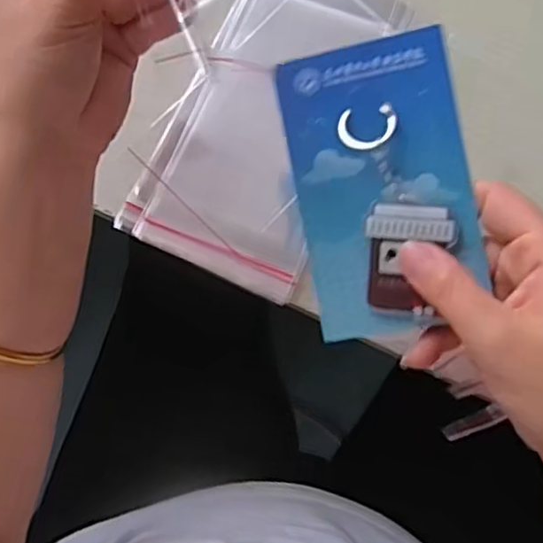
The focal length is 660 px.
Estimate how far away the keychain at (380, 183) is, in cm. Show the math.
Edge pixels: (354, 44), (413, 333)
Physical size ≈ 13.5 cm
Size in pixels = √((413 − 354)² + (333 − 44)²) = 295 px
Depth = focal length × physical size / size in pixels = 660 × 13.5 / 295 = 30.2 cm
